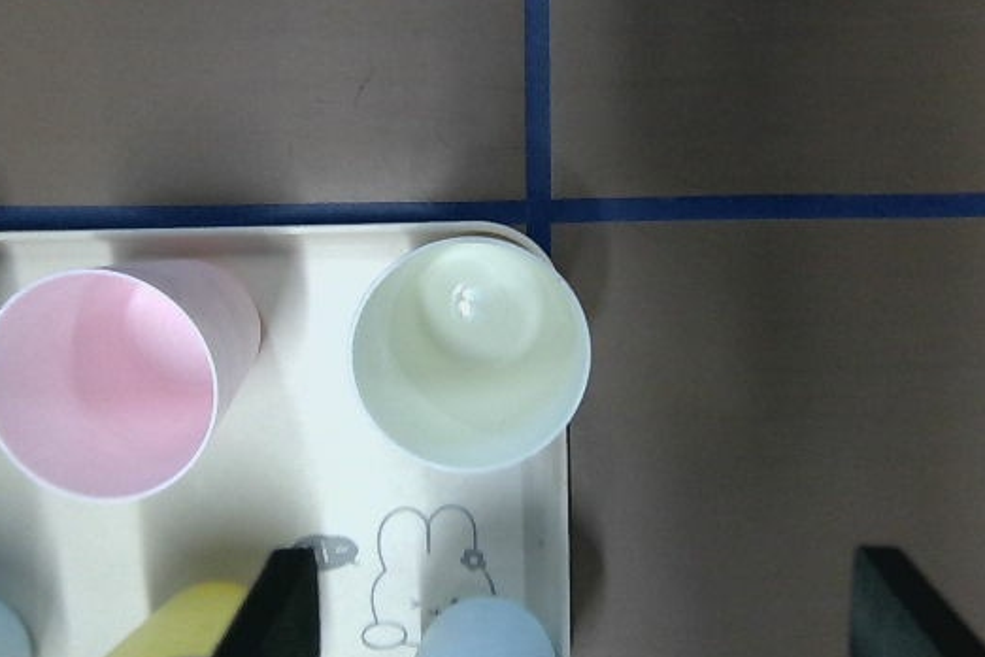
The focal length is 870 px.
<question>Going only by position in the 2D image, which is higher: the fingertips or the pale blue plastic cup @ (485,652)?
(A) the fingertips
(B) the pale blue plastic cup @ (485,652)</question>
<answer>(A) the fingertips</answer>
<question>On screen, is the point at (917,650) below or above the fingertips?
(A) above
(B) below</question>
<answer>(B) below</answer>
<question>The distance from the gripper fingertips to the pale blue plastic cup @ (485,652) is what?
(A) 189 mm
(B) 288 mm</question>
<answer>(A) 189 mm</answer>
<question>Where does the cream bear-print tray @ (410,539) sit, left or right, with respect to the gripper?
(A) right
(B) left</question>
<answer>(B) left</answer>
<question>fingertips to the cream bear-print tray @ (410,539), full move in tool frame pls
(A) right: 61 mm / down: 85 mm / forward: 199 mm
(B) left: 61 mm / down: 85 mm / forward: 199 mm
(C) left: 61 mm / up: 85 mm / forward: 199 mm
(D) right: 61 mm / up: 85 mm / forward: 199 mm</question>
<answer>(B) left: 61 mm / down: 85 mm / forward: 199 mm</answer>
